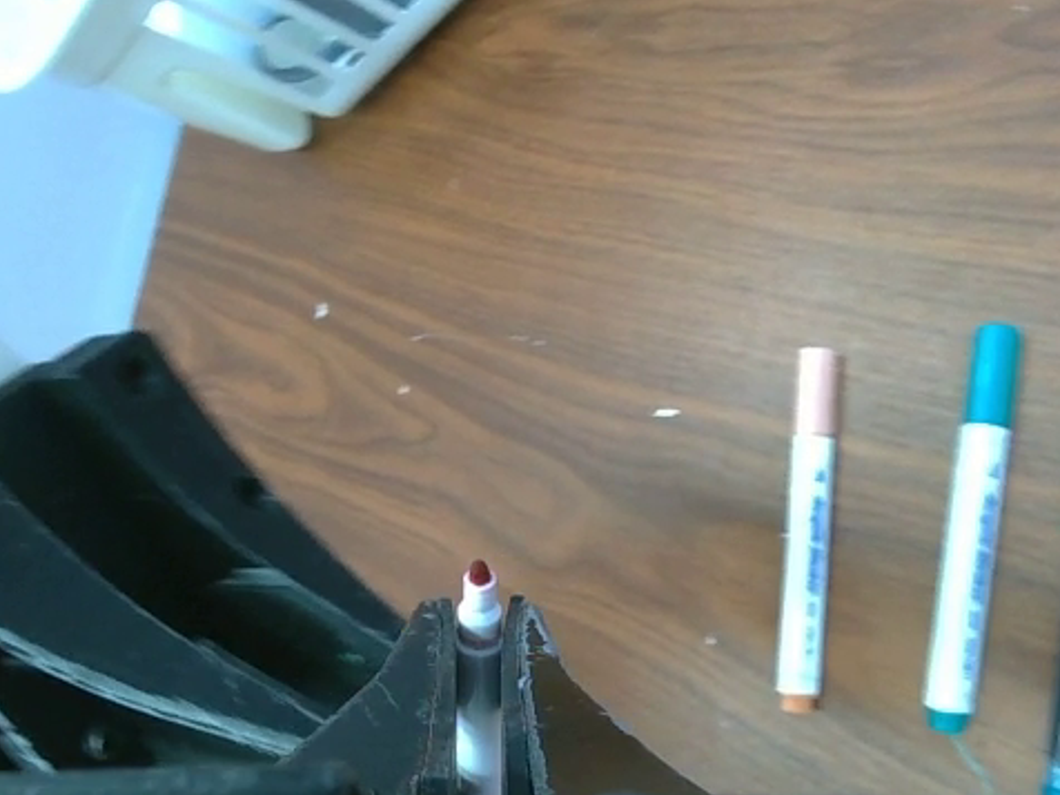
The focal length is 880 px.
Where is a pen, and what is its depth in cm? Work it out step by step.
Pixel: (985, 437)
Endpoints: (946, 731), (998, 324)
Size in pixels = √((998 − 946)² + (731 − 324)²) = 410 px
Physical size ≈ 12.2 cm
Distance from the camera = focal length × physical size ÷ size in pixels = 880 × 12.2 ÷ 410 = 26.2 cm
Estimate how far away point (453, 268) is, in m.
0.42
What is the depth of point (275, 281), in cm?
52.2
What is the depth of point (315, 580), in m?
0.17
